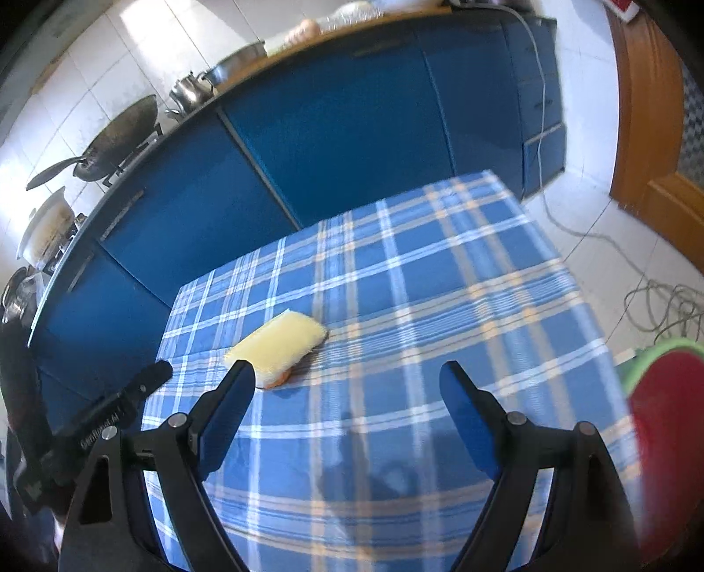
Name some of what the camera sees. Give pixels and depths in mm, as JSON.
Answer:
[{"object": "yellow wrapper", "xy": [276, 340], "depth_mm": 224}]

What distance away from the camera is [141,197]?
1.299 ft

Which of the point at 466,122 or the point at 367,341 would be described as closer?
the point at 367,341

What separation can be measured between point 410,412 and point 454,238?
0.580 ft

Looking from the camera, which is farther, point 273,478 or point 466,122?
point 466,122

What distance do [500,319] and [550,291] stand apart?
0.06 m

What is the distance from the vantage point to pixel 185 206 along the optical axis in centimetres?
45.8

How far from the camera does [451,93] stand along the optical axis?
1.728 feet

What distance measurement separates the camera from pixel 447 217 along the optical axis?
28.2 cm

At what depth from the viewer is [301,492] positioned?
0.559 feet

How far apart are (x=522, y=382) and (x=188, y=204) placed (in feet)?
1.95

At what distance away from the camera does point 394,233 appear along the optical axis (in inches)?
11.80

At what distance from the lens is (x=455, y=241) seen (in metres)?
0.26

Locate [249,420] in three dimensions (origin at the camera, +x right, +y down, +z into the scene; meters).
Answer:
(-0.098, 0.127, 0.230)

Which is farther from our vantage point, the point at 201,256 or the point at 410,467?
the point at 201,256

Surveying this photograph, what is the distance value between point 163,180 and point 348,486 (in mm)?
563

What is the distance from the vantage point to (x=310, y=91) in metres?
0.42

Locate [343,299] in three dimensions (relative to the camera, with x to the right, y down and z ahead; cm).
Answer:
(-0.5, 0.8, 27.3)
